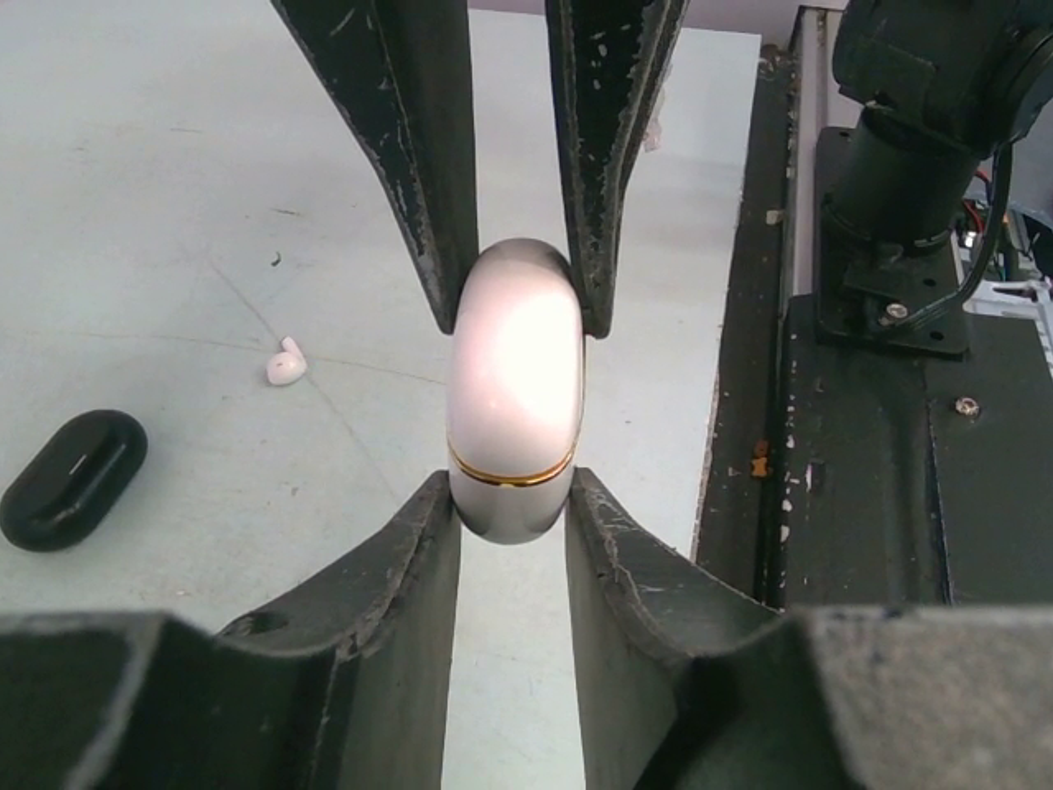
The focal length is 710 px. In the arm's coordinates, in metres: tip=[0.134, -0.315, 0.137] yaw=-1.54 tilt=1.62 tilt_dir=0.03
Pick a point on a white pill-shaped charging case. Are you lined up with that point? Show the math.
White pill-shaped charging case: at (520, 341)
Where the gripper would land, going straight down: (506, 480)
Offset right in the picture ≈ 0.005 m
Offset up in the picture ≈ -0.004 m
Picture right, in the arm's axes = (cos(yaw), sin(yaw)) = (cos(-1.54), sin(-1.54)) = (0.031, -1.000)
Picture up, in the arm's axes = (-sin(yaw), cos(yaw)) = (1.000, 0.031)
Move = offset right · picture right + offset up · picture up = 0.005 · (0.031, -1.000) + (-0.004) · (1.000, 0.031) = (-0.004, -0.005) m
Goal = tip + move = (0.134, -0.315) + (-0.004, -0.005) = (0.130, -0.320) m
Length of the move = √((-0.004)² + (-0.005)²) = 0.006 m
Lined up (within 0.02 m)? 0.006 < 0.02, so yes
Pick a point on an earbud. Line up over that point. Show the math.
Earbud: at (288, 366)
Where the gripper would land, going straight down: (506, 480)
Offset right in the picture ≈ -0.110 m
Offset up in the picture ≈ 0.151 m
Picture right, in the arm's axes = (cos(yaw), sin(yaw)) = (cos(-1.54), sin(-1.54)) = (0.031, -1.000)
Picture up, in the arm's axes = (-sin(yaw), cos(yaw)) = (1.000, 0.031)
Move = offset right · picture right + offset up · picture up = -0.110 · (0.031, -1.000) + 0.151 · (1.000, 0.031) = (0.148, 0.115) m
Goal = tip + move = (0.134, -0.315) + (0.148, 0.115) = (0.282, -0.200) m
Length of the move = √(0.148² + 0.115²) = 0.187 m
Lined up before the move (within 0.02 m)? 0.187 ≥ 0.02, so no
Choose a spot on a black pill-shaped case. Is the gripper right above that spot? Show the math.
Black pill-shaped case: at (60, 497)
Where the gripper would land, going straight down: (506, 480)
Offset right in the picture ≈ -0.183 m
Offset up in the picture ≈ 0.071 m (as if seen from straight overhead; perspective puts the point's pixel below the landing spot)
Picture right, in the arm's axes = (cos(yaw), sin(yaw)) = (cos(-1.54), sin(-1.54)) = (0.031, -1.000)
Picture up, in the arm's axes = (-sin(yaw), cos(yaw)) = (1.000, 0.031)
Move = offset right · picture right + offset up · picture up = -0.183 · (0.031, -1.000) + 0.071 · (1.000, 0.031) = (0.065, 0.185) m
Goal = tip + move = (0.134, -0.315) + (0.065, 0.185) = (0.199, -0.130) m
Length of the move = √(0.065² + 0.185²) = 0.196 m
Lined up (within 0.02 m)? 0.196 ≥ 0.02, so no
